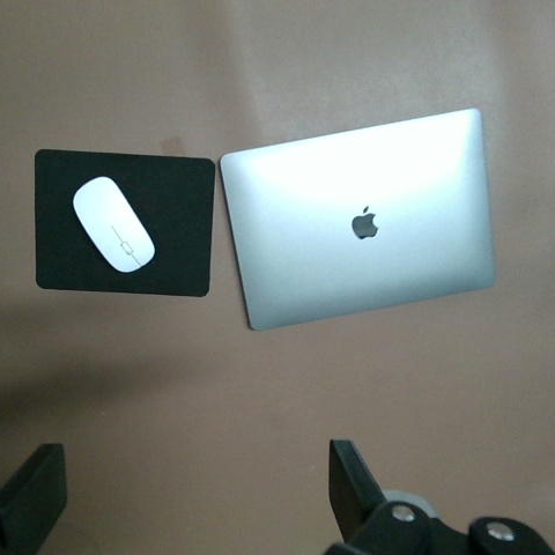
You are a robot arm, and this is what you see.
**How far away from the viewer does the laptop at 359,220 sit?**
52.3 centimeters

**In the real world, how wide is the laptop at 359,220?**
20.9 centimeters

